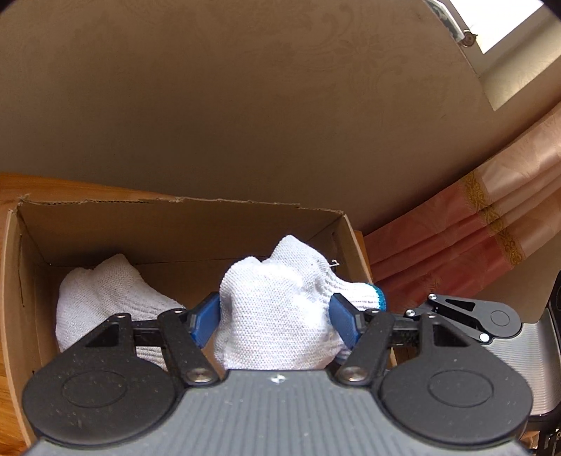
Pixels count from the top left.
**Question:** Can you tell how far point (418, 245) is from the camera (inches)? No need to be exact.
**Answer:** 29

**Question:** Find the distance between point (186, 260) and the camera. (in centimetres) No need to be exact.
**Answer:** 26

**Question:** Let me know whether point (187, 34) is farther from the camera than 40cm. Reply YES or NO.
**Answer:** NO

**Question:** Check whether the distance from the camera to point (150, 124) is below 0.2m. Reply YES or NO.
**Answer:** NO

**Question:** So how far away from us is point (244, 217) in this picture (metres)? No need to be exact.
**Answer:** 0.22

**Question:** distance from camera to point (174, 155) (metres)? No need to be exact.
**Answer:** 0.43

